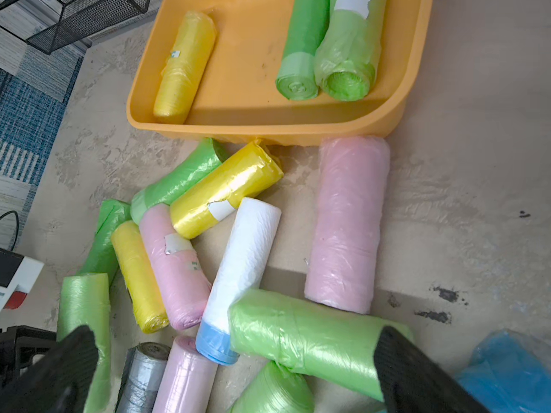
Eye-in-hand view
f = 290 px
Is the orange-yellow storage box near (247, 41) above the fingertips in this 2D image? Yes.
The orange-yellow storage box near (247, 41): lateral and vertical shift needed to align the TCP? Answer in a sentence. Move 15 millimetres right and 76 millimetres up to align with the orange-yellow storage box.
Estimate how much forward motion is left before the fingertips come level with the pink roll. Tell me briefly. Roughly 133 millimetres ahead of the tips.
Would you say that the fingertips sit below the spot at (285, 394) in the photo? No.
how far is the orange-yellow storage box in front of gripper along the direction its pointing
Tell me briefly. Roughly 388 millimetres ahead of the tips.
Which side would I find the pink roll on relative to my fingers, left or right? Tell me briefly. The pink roll? right.
